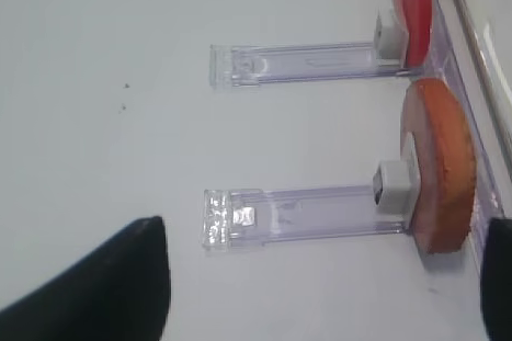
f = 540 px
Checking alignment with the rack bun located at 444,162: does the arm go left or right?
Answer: Right.
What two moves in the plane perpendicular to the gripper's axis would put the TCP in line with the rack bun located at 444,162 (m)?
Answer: Right by 0.059 meters, down by 0.045 meters.
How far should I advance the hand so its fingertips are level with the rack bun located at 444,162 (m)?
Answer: 0.127 meters.
